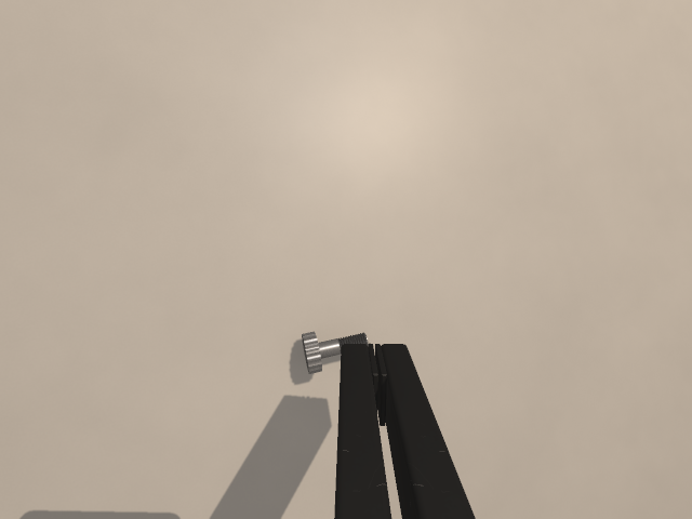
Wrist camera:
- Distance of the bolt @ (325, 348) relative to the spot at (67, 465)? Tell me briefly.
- Approximately 12.2 centimetres.
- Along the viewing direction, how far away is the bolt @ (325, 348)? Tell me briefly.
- Close to 15.6 centimetres.
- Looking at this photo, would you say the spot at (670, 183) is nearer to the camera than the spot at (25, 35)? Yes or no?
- no
